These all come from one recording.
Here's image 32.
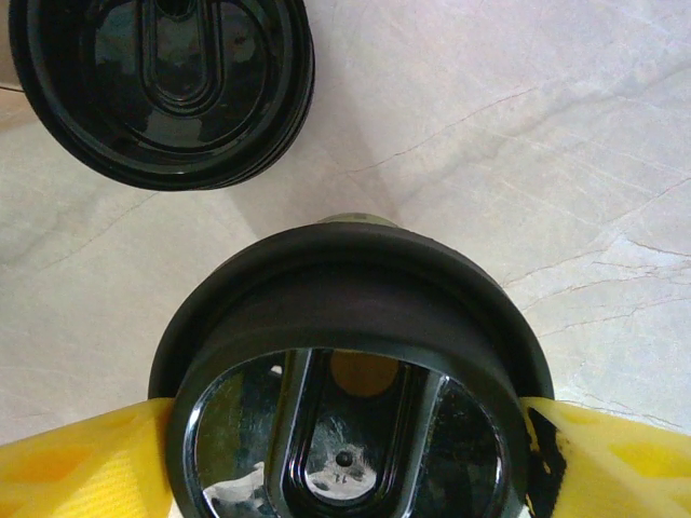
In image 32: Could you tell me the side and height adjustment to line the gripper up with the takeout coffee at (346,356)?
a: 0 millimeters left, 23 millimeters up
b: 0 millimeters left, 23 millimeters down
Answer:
a
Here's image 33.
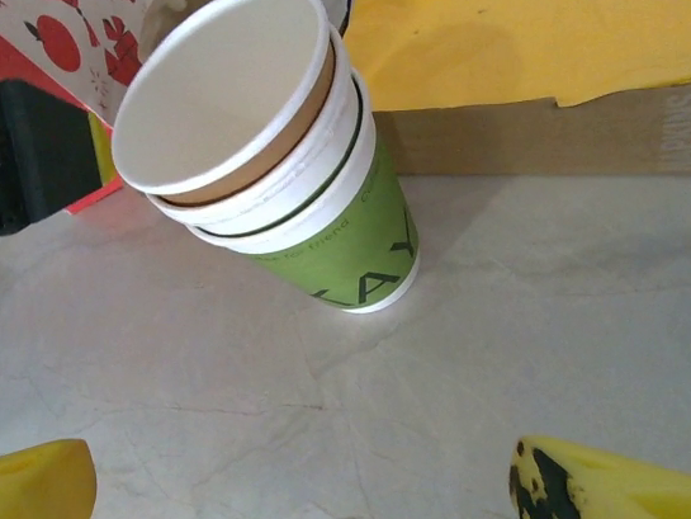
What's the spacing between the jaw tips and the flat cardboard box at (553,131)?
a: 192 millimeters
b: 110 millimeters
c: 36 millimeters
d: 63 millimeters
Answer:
a
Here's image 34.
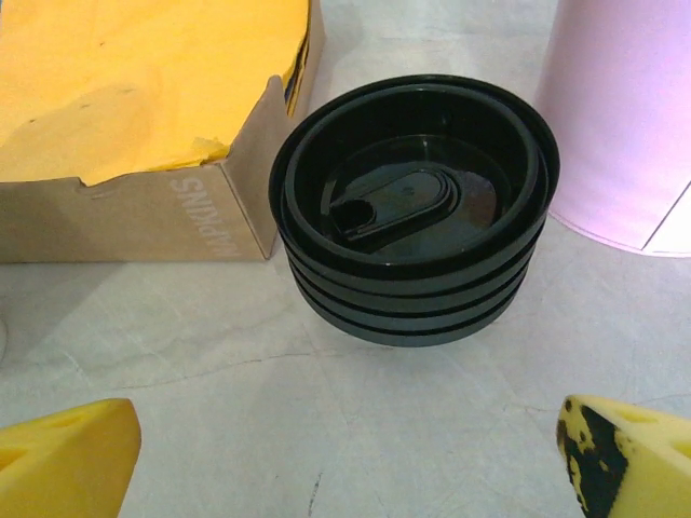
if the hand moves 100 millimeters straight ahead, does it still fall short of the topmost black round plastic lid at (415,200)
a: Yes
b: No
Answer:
b
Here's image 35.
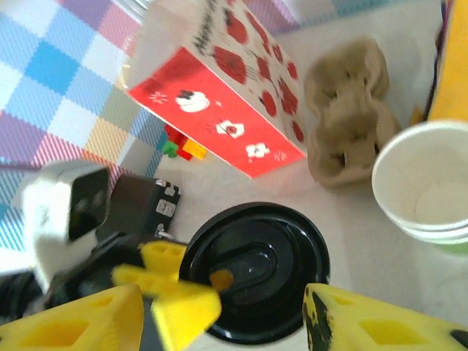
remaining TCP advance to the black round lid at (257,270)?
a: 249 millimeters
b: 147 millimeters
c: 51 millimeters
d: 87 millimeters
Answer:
d
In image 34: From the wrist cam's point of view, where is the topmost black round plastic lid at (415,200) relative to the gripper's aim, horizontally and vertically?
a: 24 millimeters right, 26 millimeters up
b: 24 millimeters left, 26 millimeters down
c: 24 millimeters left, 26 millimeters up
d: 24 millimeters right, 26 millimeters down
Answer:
a
